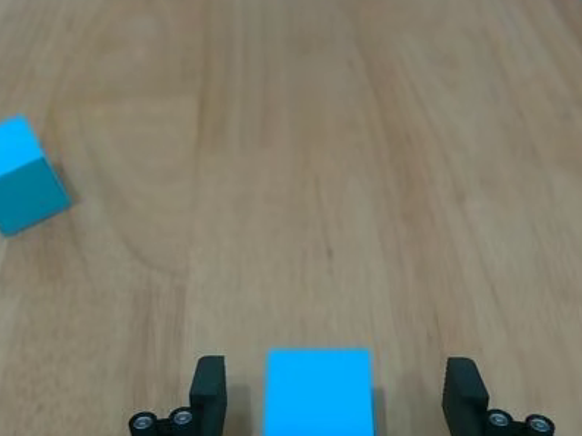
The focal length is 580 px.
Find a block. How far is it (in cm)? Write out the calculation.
Location: (320, 411)
Edge pixels: (263, 415), (376, 415)
Size in the image = 376 - 263 = 113 px
Real size ~ 3.0 cm
Depth = focal length * real size / size in the image = 580 * 3.0 / 113 = 15.4 cm
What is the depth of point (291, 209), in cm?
23.4
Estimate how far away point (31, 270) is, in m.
0.223
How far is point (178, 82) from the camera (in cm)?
28.9
